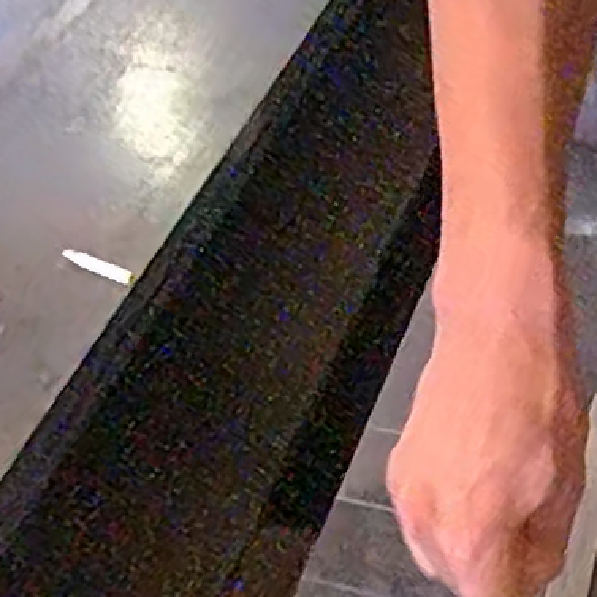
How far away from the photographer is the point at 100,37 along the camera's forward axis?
3.006 feet

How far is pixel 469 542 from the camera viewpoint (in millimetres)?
331

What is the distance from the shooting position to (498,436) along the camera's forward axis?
334 millimetres

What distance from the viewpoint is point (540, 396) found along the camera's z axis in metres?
0.336

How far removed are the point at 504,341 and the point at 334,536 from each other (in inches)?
8.16

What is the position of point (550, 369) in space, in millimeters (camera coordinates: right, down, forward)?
(93, 26, 338)

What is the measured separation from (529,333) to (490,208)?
0.055 meters

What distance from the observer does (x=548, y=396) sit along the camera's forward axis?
33.7 centimetres

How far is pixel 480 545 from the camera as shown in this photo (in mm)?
330

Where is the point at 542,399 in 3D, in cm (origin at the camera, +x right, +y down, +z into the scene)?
(9.0, 3.7, 33.6)

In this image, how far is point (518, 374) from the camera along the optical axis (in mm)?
337

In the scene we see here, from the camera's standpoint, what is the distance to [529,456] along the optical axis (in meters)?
0.333

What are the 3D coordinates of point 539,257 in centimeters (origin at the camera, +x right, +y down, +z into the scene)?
(9.0, -1.6, 34.5)

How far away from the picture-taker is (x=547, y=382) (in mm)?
337
